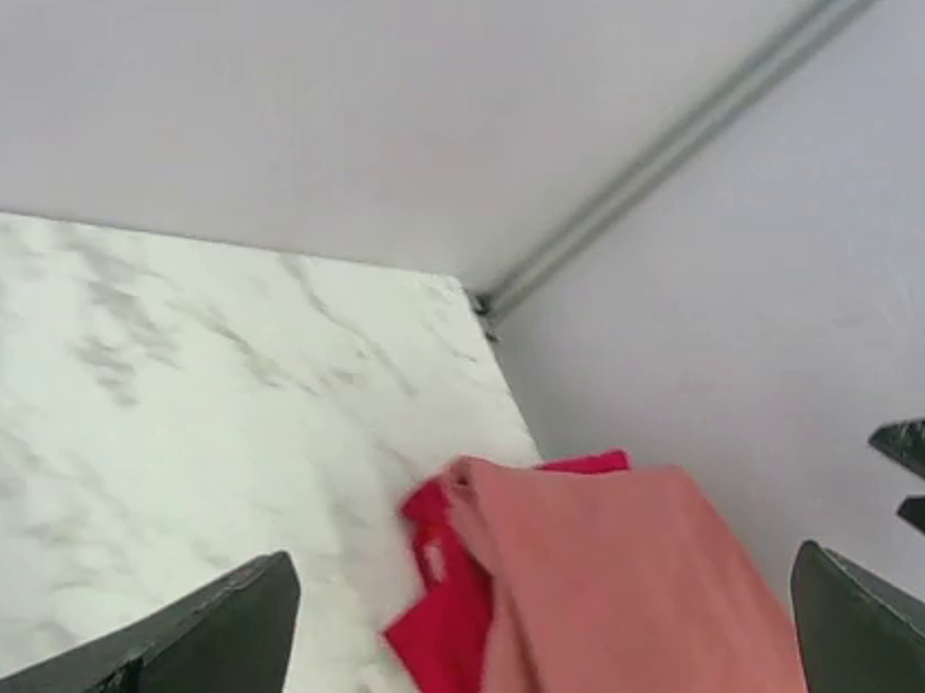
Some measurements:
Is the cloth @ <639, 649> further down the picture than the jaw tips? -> Yes.
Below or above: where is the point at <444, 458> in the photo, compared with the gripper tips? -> The point at <444, 458> appears above the gripper tips in the photo.
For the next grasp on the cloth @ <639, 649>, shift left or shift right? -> For the cloth @ <639, 649>, it's right.
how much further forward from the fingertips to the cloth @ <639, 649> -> 18.1 centimetres or so.
